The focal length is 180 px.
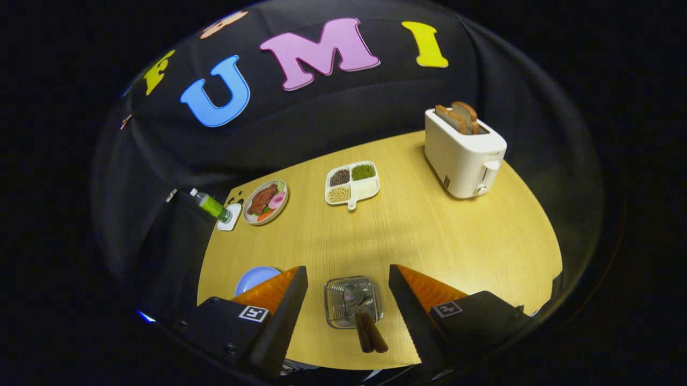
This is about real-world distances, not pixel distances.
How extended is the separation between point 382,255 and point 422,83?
0.652m

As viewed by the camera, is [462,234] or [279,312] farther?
[462,234]

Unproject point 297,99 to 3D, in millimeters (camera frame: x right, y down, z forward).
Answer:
(-171, -393, 492)

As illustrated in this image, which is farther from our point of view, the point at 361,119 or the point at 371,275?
the point at 361,119

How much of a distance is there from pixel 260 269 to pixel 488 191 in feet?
2.021

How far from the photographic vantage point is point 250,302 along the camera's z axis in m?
0.077

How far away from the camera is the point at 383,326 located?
236 mm

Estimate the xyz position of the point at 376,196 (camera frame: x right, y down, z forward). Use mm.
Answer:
(74, -11, 452)

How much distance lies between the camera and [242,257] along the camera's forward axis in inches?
18.03

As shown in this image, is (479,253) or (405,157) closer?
(479,253)

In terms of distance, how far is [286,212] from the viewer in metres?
0.527

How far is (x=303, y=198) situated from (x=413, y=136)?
18.08 inches

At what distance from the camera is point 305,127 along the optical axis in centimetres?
59.5

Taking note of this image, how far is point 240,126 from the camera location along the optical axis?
1.756ft

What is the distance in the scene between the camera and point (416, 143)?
54.1cm

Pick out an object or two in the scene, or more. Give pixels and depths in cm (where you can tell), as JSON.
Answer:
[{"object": "blue plate", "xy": [253, 277], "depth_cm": 37.3}, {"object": "green bottle", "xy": [210, 205], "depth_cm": 52.2}, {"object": "wire cutlery holder", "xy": [351, 301]}, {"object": "wooden desk", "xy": [429, 235], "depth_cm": 33.5}, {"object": "white toaster", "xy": [462, 152], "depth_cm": 24.6}, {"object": "white divided tray", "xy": [352, 184], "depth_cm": 49.9}]

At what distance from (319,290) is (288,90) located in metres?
0.667

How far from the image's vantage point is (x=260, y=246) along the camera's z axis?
1.524 ft
